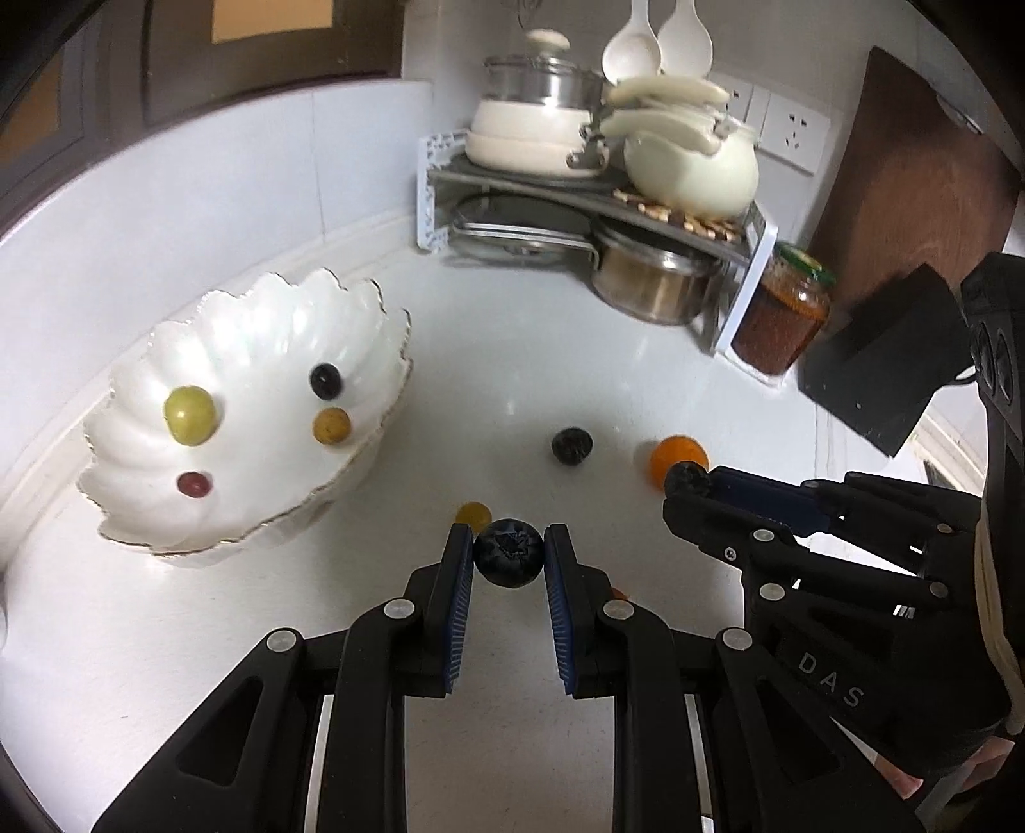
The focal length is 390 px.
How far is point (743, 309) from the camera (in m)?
0.33
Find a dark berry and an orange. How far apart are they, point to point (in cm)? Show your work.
Dark berry: pixel (510, 548), depth ~ 11.6 cm
Orange: pixel (674, 449), depth ~ 26.1 cm
Gap in the image plane ~ 11.9 cm
Depth gap = 26.1 - 11.6 = 14.5 cm
Total distance = sqrt(gap in the image plane**2 + depth gap**2) = sqrt(11.9**2 + 14.5**2) = 18.8 cm
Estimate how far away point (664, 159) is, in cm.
30.0
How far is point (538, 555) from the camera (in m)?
0.12
